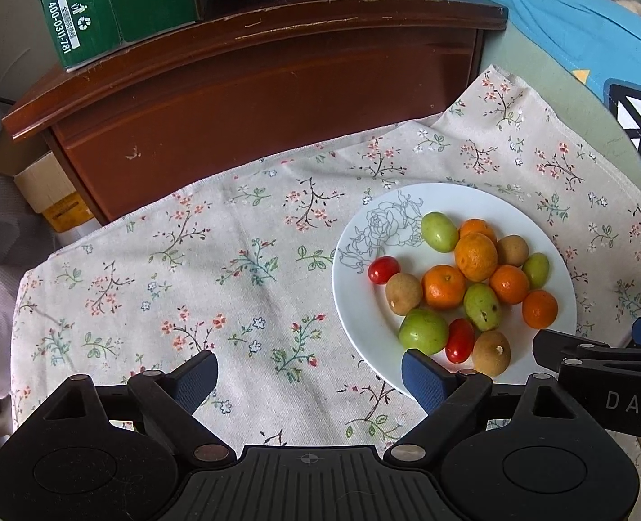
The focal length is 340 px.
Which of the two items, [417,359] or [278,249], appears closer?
[417,359]

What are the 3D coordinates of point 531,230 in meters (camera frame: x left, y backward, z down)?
(-0.192, -0.261, -0.029)

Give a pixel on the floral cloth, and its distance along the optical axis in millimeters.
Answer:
(202, 278), 258 millimeters

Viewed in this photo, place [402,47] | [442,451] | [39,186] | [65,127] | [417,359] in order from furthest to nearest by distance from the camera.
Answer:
[39,186], [402,47], [65,127], [417,359], [442,451]

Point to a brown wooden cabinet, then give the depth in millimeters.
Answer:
(256, 76), 250 millimeters

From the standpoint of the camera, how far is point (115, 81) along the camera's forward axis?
189 millimetres

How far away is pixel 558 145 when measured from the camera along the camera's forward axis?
0.818 feet

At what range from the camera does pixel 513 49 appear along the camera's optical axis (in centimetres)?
26.7

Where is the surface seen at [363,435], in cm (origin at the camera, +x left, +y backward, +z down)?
(-2.7, -18.9, 10.9)

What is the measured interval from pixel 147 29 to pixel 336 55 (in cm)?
16.2

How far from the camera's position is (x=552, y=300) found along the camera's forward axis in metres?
0.202

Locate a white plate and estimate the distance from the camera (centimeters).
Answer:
(355, 296), 23.2 centimeters

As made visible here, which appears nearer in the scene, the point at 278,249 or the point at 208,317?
the point at 208,317

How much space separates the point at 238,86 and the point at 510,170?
0.950 ft

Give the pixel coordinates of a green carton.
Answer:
(103,8)

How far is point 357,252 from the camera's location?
0.834 ft

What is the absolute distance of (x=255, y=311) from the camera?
241 mm

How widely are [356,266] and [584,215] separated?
9.57 inches

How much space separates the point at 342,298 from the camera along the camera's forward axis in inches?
9.03

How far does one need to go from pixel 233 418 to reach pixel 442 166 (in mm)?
299

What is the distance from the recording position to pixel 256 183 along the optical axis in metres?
0.304
